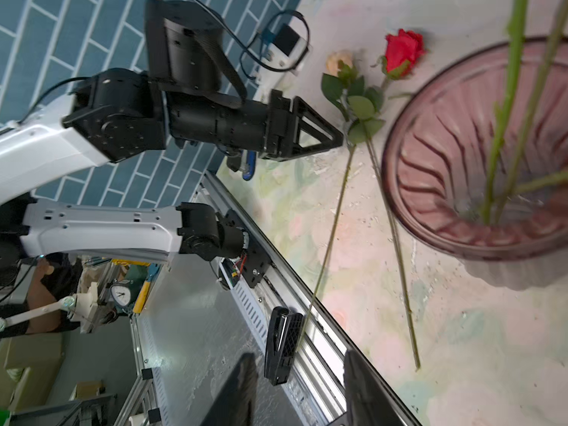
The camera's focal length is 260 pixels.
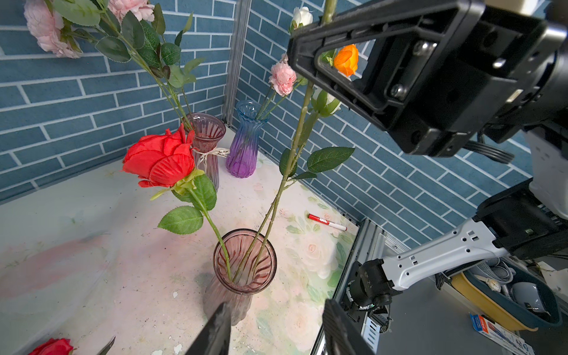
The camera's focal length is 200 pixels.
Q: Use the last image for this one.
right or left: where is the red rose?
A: left
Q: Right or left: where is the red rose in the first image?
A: right
